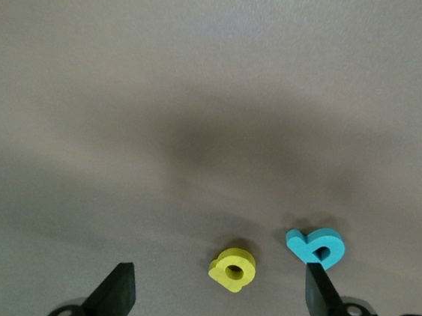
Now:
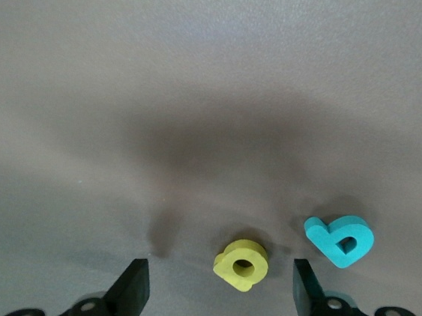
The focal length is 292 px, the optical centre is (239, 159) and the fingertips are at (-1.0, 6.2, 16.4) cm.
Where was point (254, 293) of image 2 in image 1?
[244, 293]
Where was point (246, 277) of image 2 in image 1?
[236, 280]
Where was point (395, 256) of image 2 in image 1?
[365, 263]
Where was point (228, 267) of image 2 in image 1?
[221, 272]
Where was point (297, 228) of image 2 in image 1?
[280, 239]
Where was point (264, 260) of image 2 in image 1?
[251, 266]
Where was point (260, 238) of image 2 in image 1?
[248, 246]
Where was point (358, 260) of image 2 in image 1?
[331, 266]
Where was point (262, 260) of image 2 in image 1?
[250, 266]
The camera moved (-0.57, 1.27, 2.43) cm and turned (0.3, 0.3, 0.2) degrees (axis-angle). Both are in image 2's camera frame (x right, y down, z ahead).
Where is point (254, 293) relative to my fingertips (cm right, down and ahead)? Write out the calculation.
In image 1: (244, 293)
Lens distortion: small
Without the rotation = (244, 293) rotated by (-0.3, -0.3, -0.2) degrees = (243, 295)
Parallax in x = 243 - 254 = -11 px
Pixels from centre = 243 - 239 = 4 px
Depth = (focal length × move right - pixels from centre × move ahead) / parallax = (292 × (-0.57) - 4 × 2.43) / (-11) = (-166.44 - 9.72) / (-11) = -176.16 / (-11) = 16.0 cm
Right of the camera = (x - centre x) × depth / focal length = (254 - 239) × 16.0 / 292 = 0.8 cm
Down from the camera = (y - centre y) × depth / focal length = (293 - 159) × 16.0 / 292 = 7.3 cm
Offset = (right, down, depth) - fingertips = (0.8, 7.3, 16.0) - (-1.0, 6.2, 16.4) = (1.8, 1.1, -0.4) cm
Would the fingertips close on that exact spot? maybe
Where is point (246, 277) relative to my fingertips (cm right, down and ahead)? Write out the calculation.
In image 1: (236, 280)
Lens distortion: small
Without the rotation = (236, 280) rotated by (-0.3, -0.3, -0.2) degrees = (235, 282)
Parallax in x = 235 - 246 = -11 px
Pixels from centre = 235 - 239 = -4 px
Depth = (focal length × move right - pixels from centre × move ahead) / parallax = (292 × (-0.57) - (-4) × 2.43) / (-11) = (-166.44 - (-9.72)) / (-11) = -156.72 / (-11) = 14.2 cm
Right of the camera = (x - centre x) × depth / focal length = (246 - 239) × 14.2 / 292 = 0.3 cm
Down from the camera = (y - centre y) × depth / focal length = (277 - 159) × 14.2 / 292 = 5.7 cm
Offset = (right, down, depth) - fingertips = (0.3, 5.7, 14.2) - (-1.0, 6.2, 16.4) = (1.3, -0.5, -2.2) cm
Would the fingertips close on that exact spot? yes
